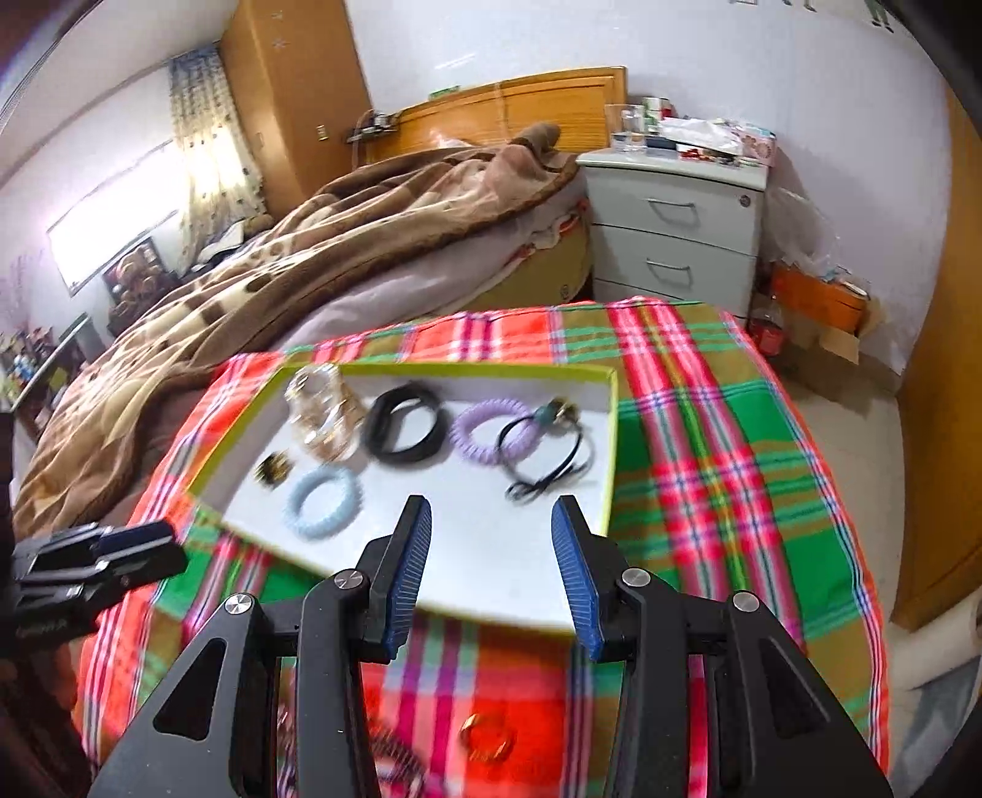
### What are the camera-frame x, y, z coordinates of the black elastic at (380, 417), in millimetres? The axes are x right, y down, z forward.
(-73, 3, 249)

